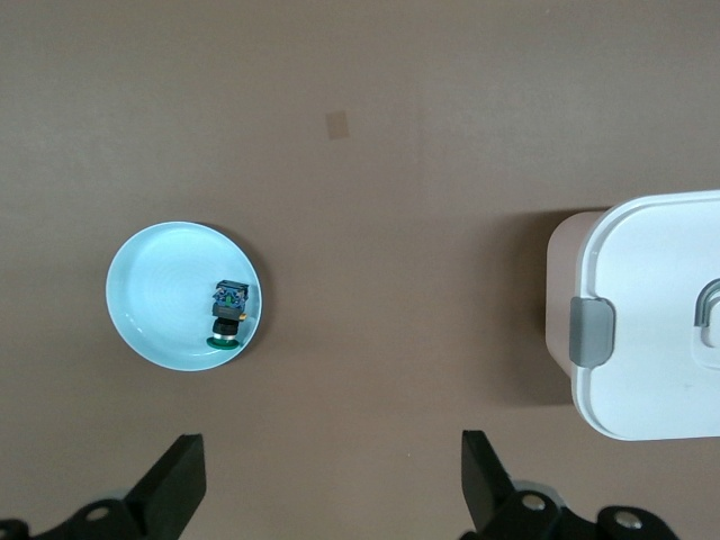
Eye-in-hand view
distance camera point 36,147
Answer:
0.499 meters.
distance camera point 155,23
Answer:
0.474 meters.
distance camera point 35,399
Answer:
0.563 meters.
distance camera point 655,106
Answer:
0.500 meters.
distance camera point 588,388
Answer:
0.403 meters.
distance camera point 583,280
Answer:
0.388 meters.
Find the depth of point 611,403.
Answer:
0.405 meters.
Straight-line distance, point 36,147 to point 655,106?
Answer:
0.718 meters.
